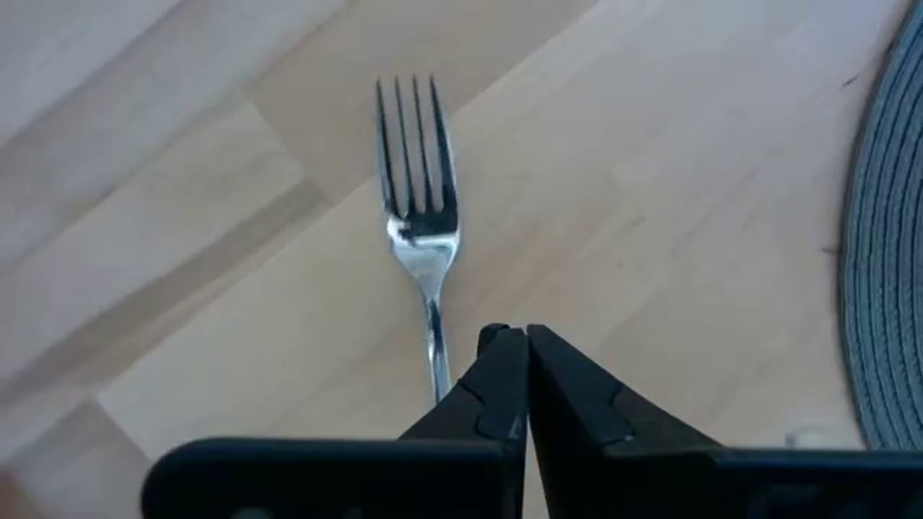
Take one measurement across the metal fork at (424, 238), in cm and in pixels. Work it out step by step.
Actual span ≈ 2.3 cm
Opposite edges: (390, 242), (459, 235)
Span in pixels = √((459 - 390)² + (242 - 235)²) = 69 px
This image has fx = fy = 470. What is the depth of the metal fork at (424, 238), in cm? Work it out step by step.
Depth = focal length × actual span / span in pixels = 470 × 2.3 / 69 = 15.7 cm
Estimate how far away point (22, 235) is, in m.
0.15
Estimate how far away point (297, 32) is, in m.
0.14
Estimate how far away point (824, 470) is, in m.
0.03
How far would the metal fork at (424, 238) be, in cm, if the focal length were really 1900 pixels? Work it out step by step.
Depth = focal length × actual span / span in pixels = 1900 × 2.3 / 69 = 63.3 cm
